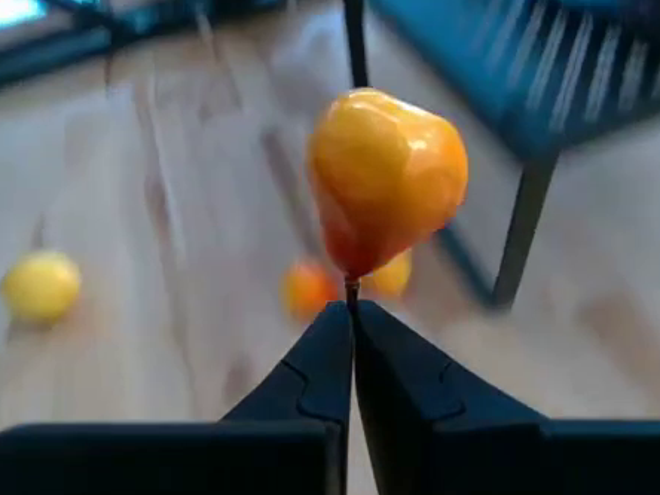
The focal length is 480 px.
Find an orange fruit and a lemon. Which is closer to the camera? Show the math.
Orange fruit: at (385, 147), depth ≈ 8.8 cm
Lemon: at (39, 289), depth ≈ 30.9 cm
Comparison: 8.8 < 30.9
Closer: orange fruit
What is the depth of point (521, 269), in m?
0.251
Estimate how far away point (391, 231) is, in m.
0.091
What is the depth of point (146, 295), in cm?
33.5
